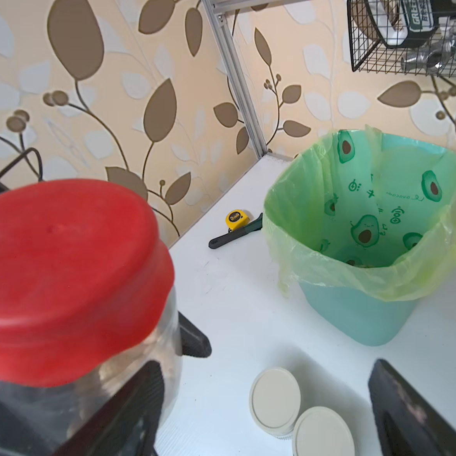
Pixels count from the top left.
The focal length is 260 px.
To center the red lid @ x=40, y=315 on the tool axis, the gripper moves 60 mm left and 37 mm up.
